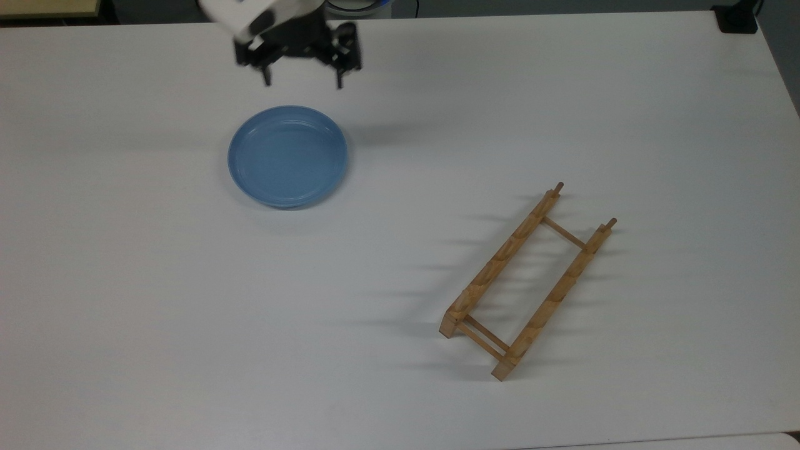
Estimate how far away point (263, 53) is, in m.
0.673
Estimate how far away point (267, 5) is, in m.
0.530
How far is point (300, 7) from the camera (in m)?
0.555
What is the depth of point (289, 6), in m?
0.544
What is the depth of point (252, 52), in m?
0.687
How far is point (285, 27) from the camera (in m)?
0.587
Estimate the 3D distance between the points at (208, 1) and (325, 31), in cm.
14.0
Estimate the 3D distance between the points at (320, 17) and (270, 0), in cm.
8.6
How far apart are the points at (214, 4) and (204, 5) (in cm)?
1.4
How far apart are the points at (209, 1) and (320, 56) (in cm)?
15.6
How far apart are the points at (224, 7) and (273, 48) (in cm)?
12.6
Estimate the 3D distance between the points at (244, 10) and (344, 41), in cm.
14.4
